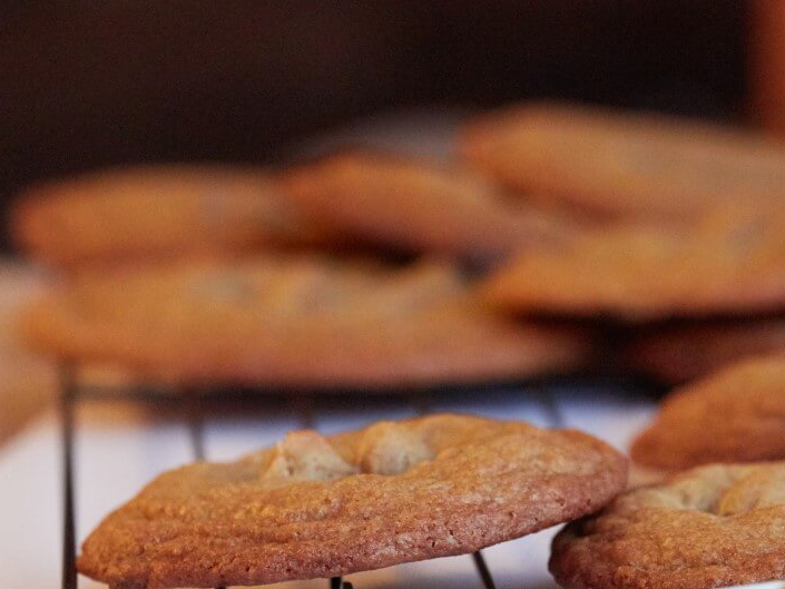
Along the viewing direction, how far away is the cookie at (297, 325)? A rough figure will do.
Roughly 40 cm.
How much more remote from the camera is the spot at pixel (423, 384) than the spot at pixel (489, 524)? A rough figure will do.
12 cm more distance.
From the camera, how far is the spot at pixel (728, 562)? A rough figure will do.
28 cm.
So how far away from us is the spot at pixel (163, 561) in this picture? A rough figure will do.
That's 28 cm.
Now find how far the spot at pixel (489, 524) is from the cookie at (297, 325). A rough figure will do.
Close to 13 cm.
